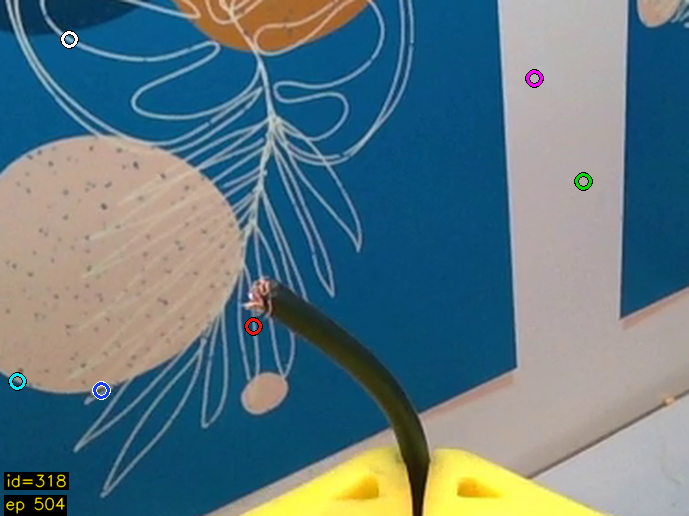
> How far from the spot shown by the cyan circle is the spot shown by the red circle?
approximately 151 millimeters
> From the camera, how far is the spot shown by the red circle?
approximately 529 millimeters
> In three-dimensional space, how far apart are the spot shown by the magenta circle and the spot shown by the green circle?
approximately 114 millimeters
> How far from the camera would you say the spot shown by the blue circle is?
approximately 500 millimeters
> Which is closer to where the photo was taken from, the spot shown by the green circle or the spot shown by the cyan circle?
the spot shown by the cyan circle
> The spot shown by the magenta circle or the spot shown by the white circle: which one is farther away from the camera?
the spot shown by the magenta circle
